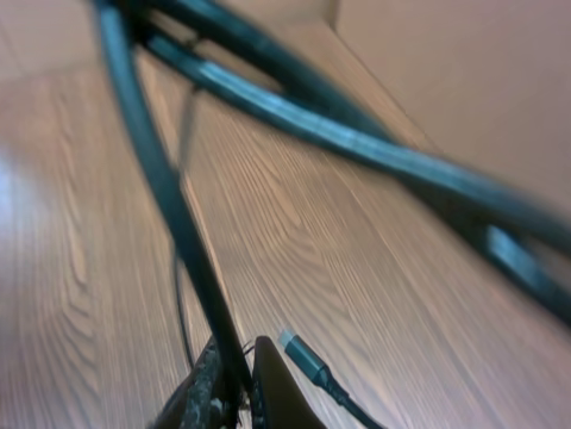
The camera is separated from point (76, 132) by 59.9 centimetres.
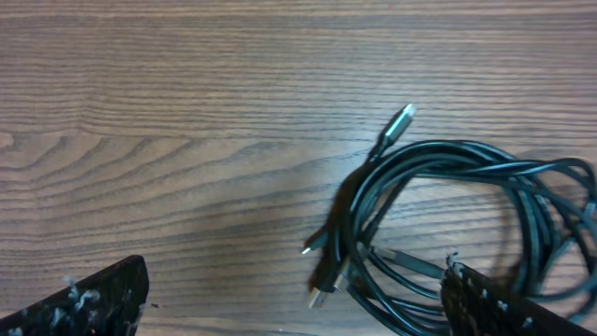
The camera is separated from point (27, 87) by 22.3 centimetres.
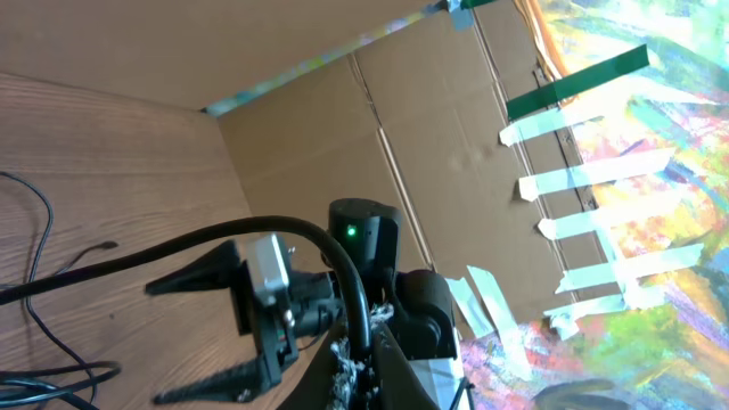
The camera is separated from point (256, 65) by 87.2 centimetres.
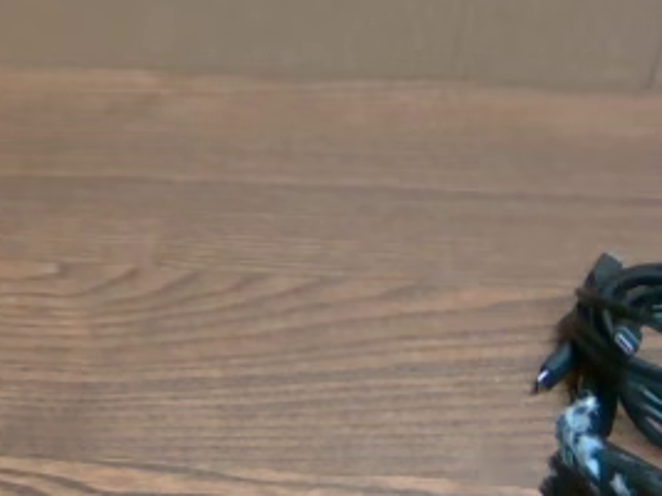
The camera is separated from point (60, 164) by 47.3 centimetres.
